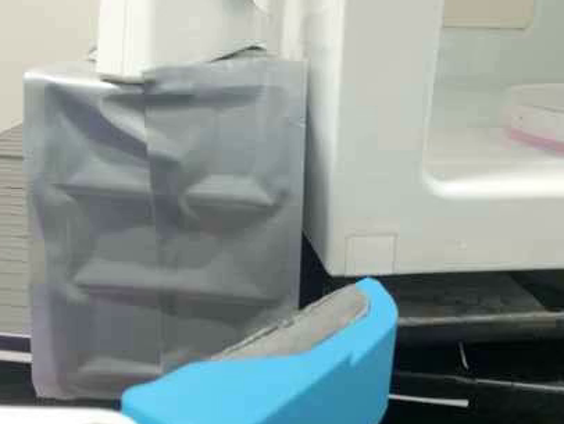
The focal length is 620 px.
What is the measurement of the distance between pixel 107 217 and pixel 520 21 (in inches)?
15.33

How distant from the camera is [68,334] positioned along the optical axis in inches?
8.94

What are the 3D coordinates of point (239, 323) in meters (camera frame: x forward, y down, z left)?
(0.224, 0.040, 0.015)

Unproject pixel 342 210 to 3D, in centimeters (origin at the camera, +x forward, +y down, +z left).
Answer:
(23.0, -0.1, -2.2)

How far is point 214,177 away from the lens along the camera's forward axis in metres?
0.205

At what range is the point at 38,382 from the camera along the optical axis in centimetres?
23.4

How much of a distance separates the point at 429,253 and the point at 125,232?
0.371 ft

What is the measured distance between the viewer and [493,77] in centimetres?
50.5

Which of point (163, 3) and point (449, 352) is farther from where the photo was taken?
point (449, 352)

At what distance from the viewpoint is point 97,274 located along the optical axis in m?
0.219

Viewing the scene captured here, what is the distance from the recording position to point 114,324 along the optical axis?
225 mm

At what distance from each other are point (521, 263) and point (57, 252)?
173 millimetres

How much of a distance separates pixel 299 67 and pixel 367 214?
0.063 meters

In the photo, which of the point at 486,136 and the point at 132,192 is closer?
the point at 132,192

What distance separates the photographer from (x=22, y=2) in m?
0.935

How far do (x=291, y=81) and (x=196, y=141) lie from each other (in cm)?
3.6

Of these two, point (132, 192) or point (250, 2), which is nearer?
point (132, 192)

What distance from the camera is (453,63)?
1.646ft

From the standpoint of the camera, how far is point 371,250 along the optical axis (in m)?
0.236

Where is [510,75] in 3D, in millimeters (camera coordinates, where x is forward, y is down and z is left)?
(505, -110, -184)

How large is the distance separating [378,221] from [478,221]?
0.039m
